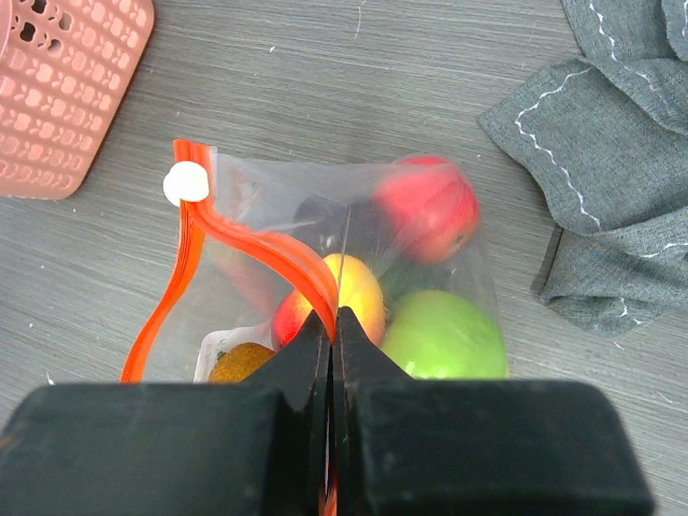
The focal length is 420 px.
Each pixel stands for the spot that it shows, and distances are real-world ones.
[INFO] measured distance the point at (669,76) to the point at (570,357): 213 mm.
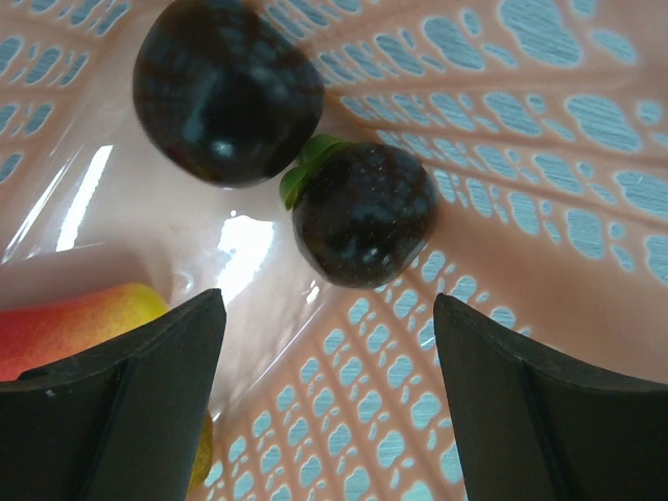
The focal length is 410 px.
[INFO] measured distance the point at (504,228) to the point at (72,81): 167 mm.
